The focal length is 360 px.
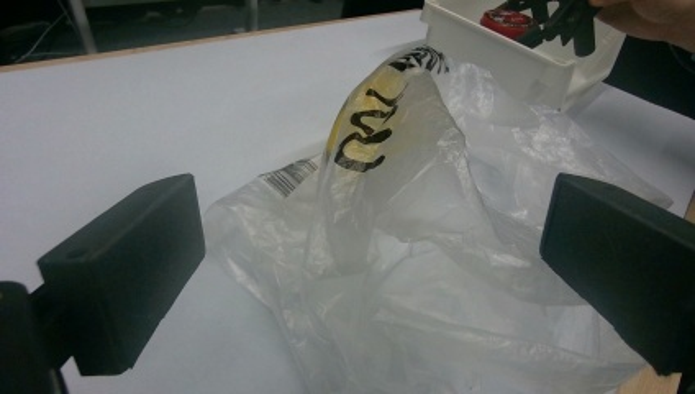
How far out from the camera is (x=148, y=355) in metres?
0.178

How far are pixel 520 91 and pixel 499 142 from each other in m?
0.202

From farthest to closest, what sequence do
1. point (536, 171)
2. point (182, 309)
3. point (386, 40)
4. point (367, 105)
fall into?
point (386, 40)
point (536, 171)
point (182, 309)
point (367, 105)

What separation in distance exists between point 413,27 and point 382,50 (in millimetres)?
150

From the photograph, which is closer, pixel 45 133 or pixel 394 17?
pixel 45 133

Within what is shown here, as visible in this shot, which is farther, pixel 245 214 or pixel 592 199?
pixel 245 214

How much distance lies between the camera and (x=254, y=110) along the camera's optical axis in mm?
349

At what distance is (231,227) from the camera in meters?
0.214

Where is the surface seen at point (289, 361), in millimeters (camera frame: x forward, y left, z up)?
(189, 31, -88)

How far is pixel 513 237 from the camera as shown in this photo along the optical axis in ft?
0.451

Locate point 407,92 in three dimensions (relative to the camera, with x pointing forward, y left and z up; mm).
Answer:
(164, -28, 48)

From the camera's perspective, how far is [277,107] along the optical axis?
1.180 feet

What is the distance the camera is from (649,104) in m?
0.579

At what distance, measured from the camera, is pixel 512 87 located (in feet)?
1.382

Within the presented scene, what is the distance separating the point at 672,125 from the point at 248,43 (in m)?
0.623

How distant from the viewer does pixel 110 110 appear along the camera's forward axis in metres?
0.308

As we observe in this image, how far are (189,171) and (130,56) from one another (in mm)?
202

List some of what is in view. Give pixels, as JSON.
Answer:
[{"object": "bag", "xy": [426, 247]}]
